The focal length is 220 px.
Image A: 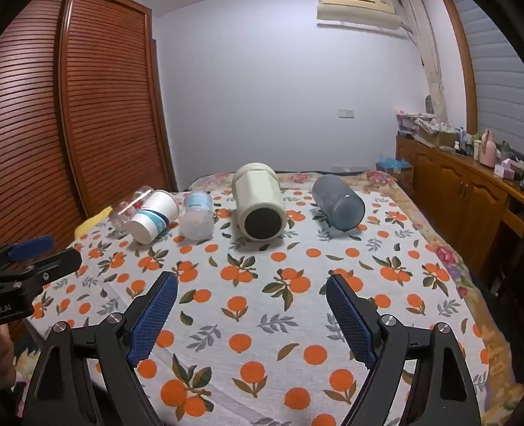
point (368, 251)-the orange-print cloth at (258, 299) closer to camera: the orange-print cloth at (258, 299)
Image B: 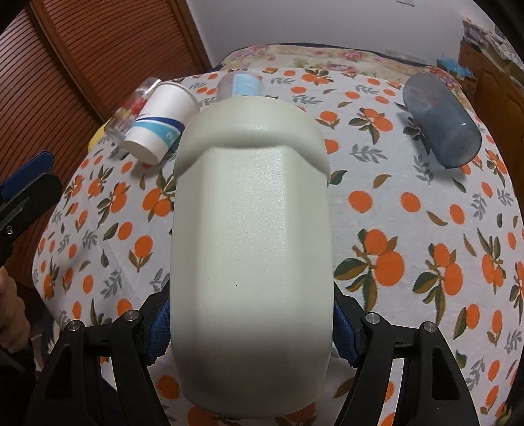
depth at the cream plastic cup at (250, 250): 0.07 m
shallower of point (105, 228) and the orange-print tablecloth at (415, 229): the orange-print tablecloth at (415, 229)
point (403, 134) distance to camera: 0.19 m
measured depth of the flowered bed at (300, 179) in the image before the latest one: 1.39 m
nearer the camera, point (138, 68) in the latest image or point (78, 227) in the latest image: point (78, 227) in the latest image
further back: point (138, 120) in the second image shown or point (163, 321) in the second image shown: point (138, 120) in the second image shown
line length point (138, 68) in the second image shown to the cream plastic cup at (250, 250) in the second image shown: 1.03 m
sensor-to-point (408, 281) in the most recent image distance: 0.12 m
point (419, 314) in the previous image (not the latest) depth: 0.17 m
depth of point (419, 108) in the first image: 1.69 m
